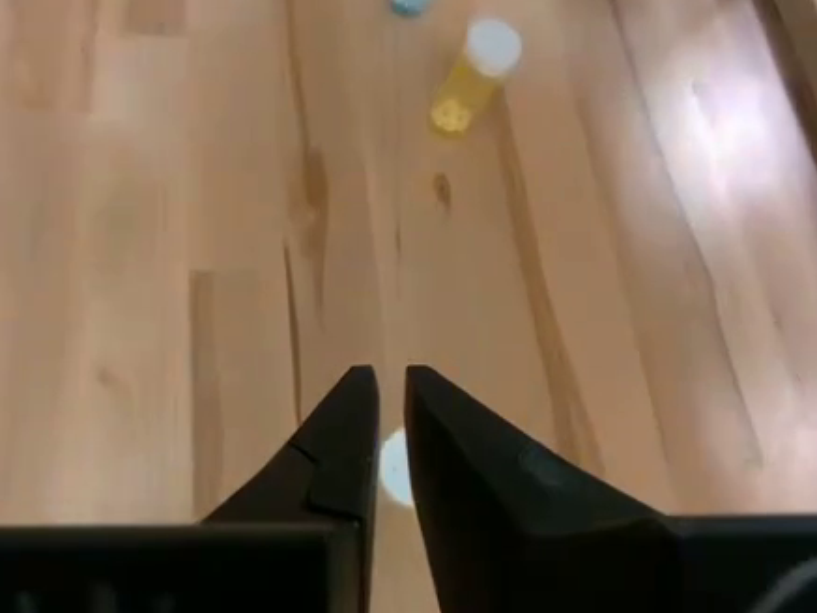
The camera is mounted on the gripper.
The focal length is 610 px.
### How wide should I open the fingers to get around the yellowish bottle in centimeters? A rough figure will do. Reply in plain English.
To grasp the yellowish bottle, the gripper must open about 2 cm.

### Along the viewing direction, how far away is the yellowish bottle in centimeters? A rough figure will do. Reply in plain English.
The distance between the lens and the yellowish bottle is 27 cm.

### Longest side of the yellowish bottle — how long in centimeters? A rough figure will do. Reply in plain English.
In real life, the yellowish bottle is about 6 cm long.

